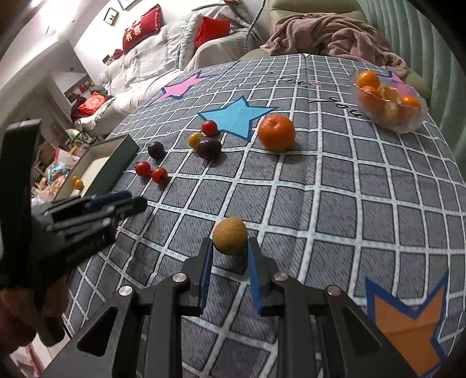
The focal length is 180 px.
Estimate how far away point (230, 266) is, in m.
0.128
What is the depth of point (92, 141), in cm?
220.7
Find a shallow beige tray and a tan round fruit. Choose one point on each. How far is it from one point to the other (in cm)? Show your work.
Shallow beige tray: at (91, 166), depth ≈ 34.0 cm
Tan round fruit: at (230, 233), depth ≈ 11.4 cm
Gap in the image plane ≈ 35.3 cm
Depth gap = 34.0 - 11.4 = 22.6 cm
Total distance = √(gap in the image plane² + depth gap²) = √(35.3² + 22.6²) = 41.9 cm
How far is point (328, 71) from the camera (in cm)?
27.9
